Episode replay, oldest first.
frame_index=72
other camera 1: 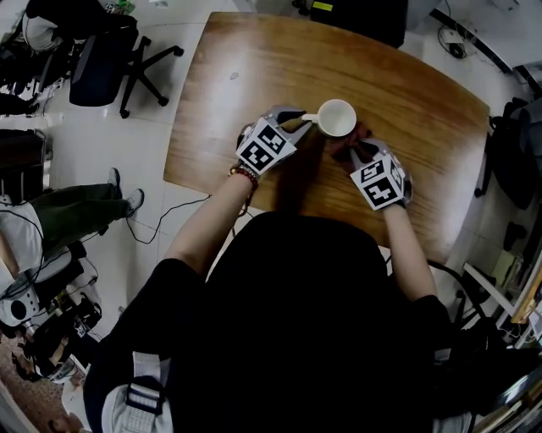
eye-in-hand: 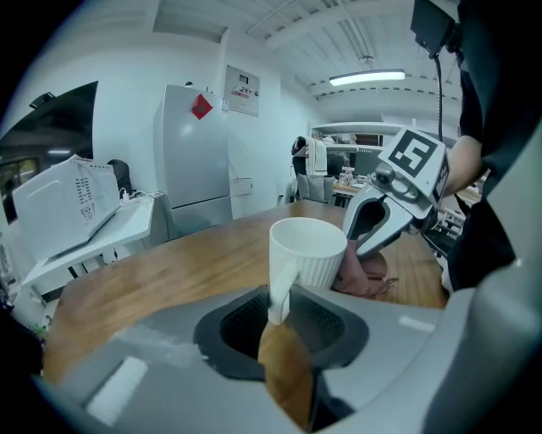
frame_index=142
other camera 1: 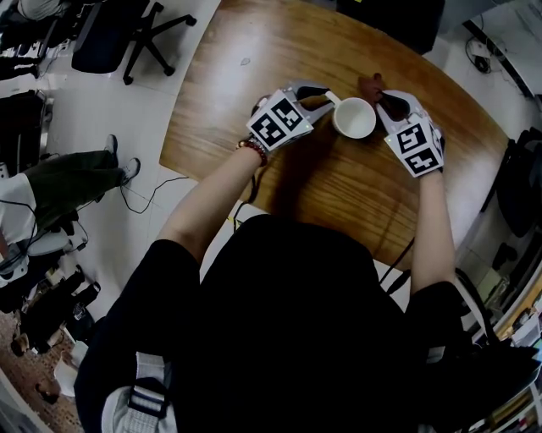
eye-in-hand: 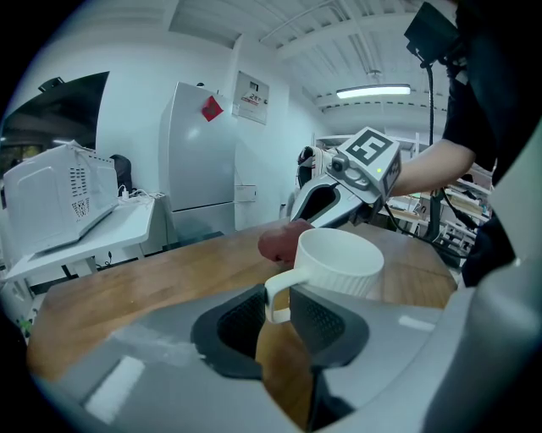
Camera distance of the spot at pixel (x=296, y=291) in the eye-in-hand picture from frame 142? 3.7 inches
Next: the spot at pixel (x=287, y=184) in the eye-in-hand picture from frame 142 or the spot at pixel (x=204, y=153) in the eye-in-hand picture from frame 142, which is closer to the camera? the spot at pixel (x=204, y=153) in the eye-in-hand picture from frame 142
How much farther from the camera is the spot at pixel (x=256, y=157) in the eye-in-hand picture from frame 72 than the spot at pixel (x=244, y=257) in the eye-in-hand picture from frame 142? 51.2 inches
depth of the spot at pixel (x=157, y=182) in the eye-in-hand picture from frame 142 36.7 inches
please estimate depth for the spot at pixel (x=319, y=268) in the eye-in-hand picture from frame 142 4.0 inches
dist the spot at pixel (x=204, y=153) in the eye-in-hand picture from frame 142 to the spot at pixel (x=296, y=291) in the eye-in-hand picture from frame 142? 39.2 inches
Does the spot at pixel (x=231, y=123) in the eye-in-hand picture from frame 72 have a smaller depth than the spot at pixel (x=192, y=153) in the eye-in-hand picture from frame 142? no
